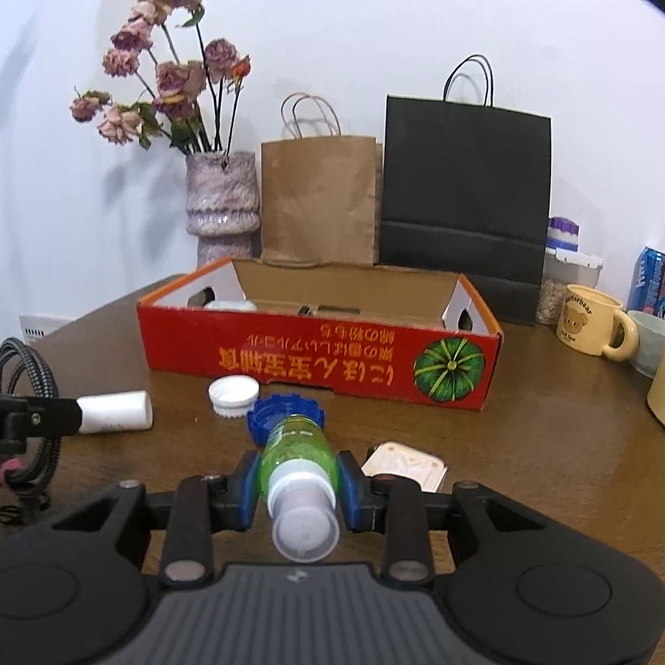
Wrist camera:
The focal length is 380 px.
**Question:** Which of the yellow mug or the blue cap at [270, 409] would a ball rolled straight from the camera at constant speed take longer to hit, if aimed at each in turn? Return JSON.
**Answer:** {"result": "the yellow mug"}

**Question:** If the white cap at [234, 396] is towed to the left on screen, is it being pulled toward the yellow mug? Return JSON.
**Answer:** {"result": "no"}

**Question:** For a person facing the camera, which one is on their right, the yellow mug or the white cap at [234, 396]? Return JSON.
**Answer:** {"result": "the white cap"}

